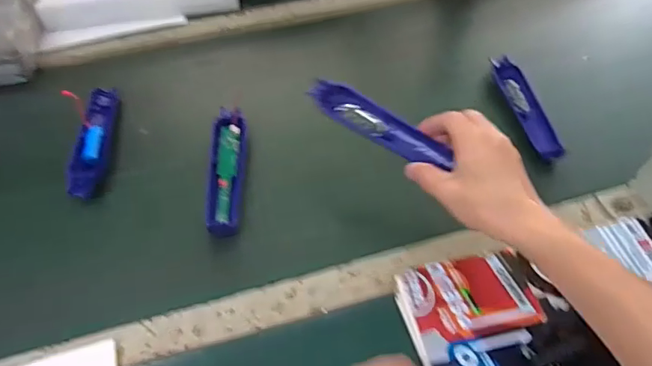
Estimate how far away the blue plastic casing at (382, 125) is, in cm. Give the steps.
Opposite edges: (311, 88), (453, 167)
Actual size ≈ 16.5 cm
Size in pixels = √((453 − 311)² + (167 − 88)²) = 162 px
Focal length ≈ 510 px
Depth = focal length × actual size / size in pixels = 510 × 16.5 / 162 = 51.9 cm
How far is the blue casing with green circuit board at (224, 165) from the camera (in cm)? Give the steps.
Opposite edges: (232, 110), (222, 237)
Actual size ≈ 14.5 cm
Size in pixels = √((232 − 222)² + (237 − 110)²) = 127 px
Depth = focal length × actual size / size in pixels = 510 × 14.5 / 127 = 58.2 cm
